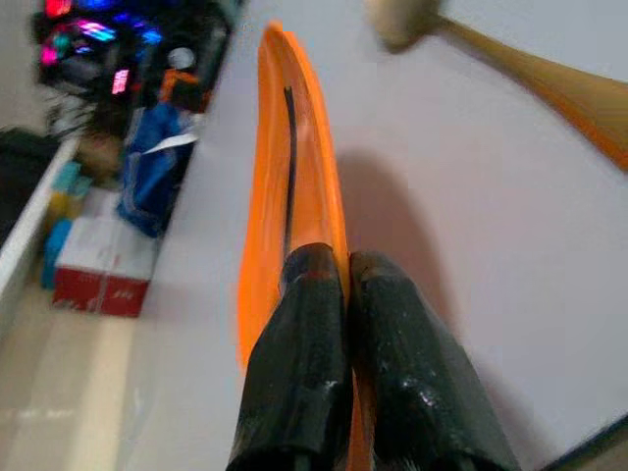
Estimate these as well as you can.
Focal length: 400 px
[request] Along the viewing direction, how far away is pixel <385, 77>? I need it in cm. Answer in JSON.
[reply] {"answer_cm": 19.9}
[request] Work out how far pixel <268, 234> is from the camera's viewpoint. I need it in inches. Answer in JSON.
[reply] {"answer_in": 9.2}
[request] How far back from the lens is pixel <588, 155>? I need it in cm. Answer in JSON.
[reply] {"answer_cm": 9.8}
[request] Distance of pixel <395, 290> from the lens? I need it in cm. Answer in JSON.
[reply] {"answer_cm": 7.1}
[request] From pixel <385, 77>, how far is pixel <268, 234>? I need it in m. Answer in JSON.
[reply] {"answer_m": 0.107}
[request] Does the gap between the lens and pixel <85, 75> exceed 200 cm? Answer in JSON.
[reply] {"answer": false}
